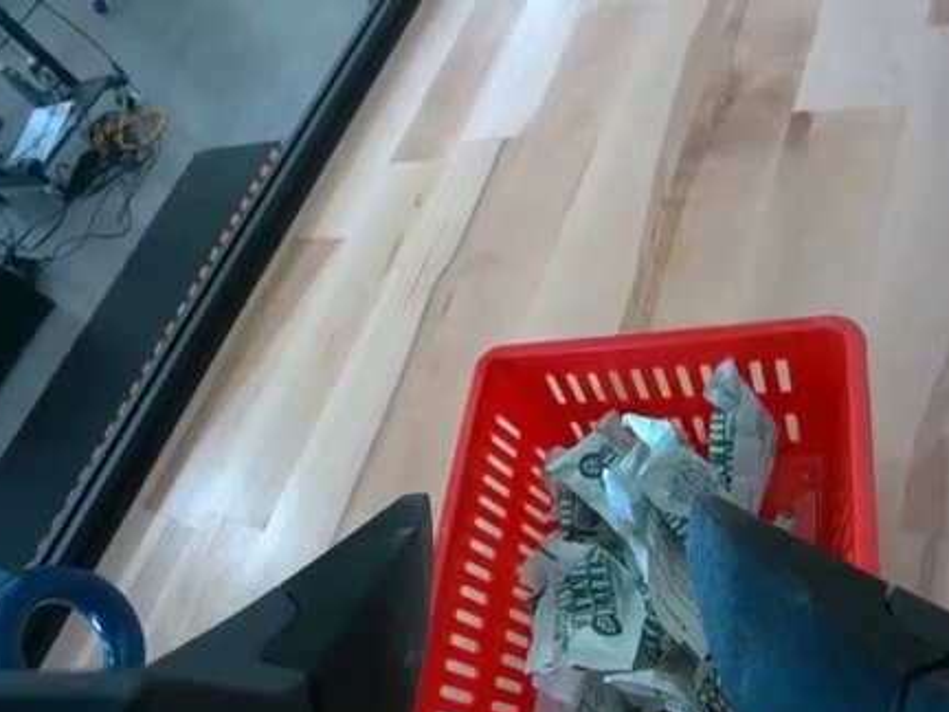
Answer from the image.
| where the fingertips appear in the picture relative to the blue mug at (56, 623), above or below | above |
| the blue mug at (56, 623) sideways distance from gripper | left by 223 mm |
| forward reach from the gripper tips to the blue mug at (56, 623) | 185 mm |
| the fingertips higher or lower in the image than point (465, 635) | higher |
